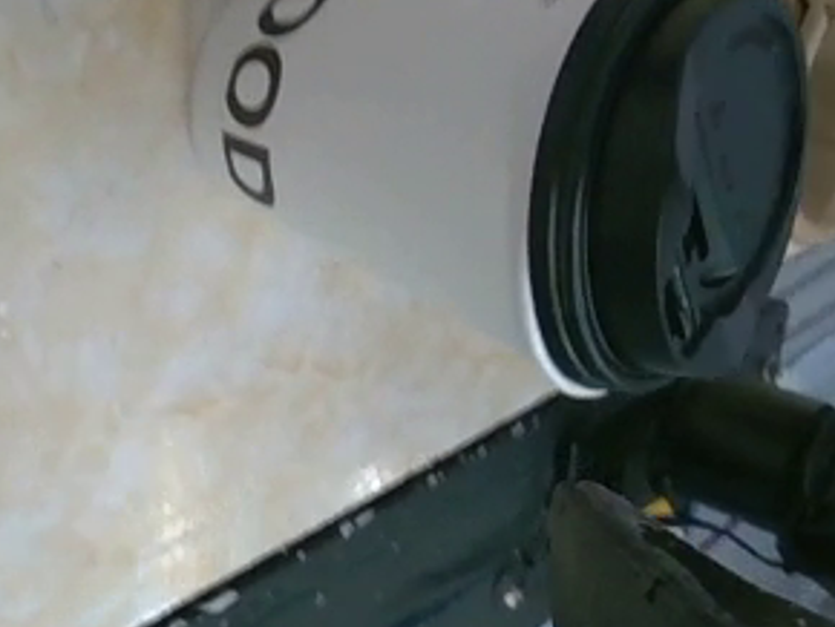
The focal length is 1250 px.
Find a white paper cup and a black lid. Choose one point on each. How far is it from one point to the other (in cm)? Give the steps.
White paper cup: pixel (528, 139), depth ~ 22.8 cm
Black lid: pixel (672, 125), depth ~ 22.5 cm
Gap in the image plane ~ 2.6 cm
Depth gap = 22.8 - 22.5 = 0.3 cm
Straight-line distance = sqrt(gap in the image plane**2 + depth gap**2) = sqrt(2.6**2 + 0.3**2) = 2.6 cm
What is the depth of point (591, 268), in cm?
23.3
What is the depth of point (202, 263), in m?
0.330
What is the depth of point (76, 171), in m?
0.290
